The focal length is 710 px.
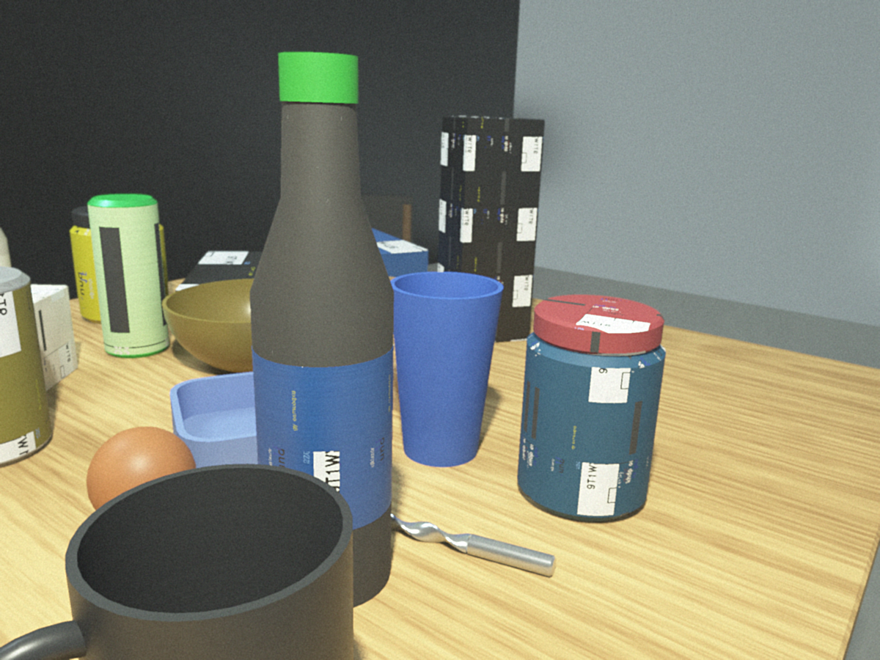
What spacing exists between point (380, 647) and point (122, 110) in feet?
12.559

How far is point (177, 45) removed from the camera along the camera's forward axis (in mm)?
3687

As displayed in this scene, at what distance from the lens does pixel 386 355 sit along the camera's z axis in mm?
297

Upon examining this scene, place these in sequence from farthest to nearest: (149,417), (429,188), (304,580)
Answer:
(429,188), (149,417), (304,580)

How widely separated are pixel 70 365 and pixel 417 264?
36.8 cm

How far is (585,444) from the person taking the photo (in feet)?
1.218

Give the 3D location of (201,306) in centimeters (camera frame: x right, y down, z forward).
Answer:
(-21.3, -2.1, 63.7)

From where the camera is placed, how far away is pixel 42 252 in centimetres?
345.2

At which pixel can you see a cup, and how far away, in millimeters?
[444, 361], 416 millimeters

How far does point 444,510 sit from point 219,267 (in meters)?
0.490

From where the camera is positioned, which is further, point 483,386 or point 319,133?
point 483,386

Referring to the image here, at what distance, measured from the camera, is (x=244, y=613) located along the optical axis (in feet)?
0.586

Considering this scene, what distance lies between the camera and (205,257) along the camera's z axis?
0.834 metres

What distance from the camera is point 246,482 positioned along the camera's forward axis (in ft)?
0.821

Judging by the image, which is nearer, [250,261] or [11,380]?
[11,380]

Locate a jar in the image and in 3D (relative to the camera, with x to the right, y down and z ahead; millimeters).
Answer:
(590, 405), at (77, 39, 364)

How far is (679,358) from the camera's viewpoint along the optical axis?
0.657 m

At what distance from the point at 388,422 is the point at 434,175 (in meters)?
5.056

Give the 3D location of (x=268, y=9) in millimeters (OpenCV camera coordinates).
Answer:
(-961, -1796, 4001)
